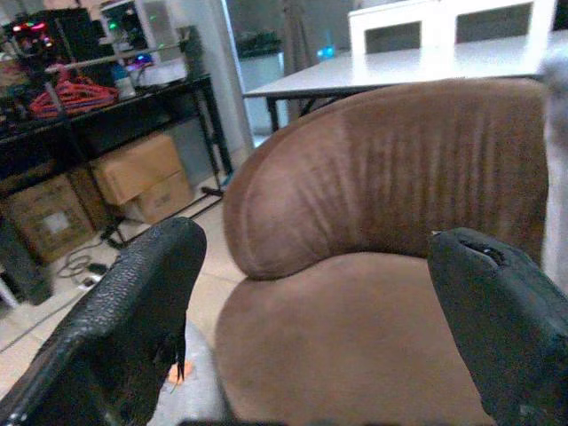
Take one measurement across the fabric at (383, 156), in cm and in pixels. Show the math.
Real size ≈ 38.1 cm
Edges: (379, 89), (390, 252)
Size in pixels = √((390 − 379)² + (252 − 89)²) = 163 px
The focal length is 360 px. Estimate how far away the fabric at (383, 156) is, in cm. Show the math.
Distance from the camera = focal length × real size / size in pixels = 360 × 38.1 / 163 = 84.1 cm
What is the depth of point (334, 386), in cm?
55.4
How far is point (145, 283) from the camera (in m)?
0.068
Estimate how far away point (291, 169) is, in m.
0.816
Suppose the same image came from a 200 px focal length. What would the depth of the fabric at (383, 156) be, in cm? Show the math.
Distance from the camera = focal length × real size / size in pixels = 200 × 38.1 / 163 = 46.7 cm
